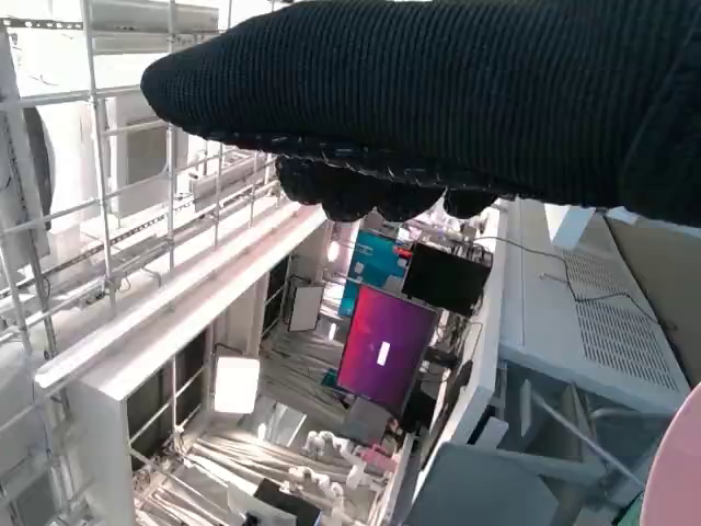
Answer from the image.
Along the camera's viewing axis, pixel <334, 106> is 2.6 inches out.
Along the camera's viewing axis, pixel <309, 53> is 2.6 inches out.
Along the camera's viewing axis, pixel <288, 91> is 2.7 inches out.
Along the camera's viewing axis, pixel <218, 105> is 2.9 inches out.
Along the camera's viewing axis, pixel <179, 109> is 3.0 inches out.
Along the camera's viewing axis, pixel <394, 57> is 2.4 inches out.
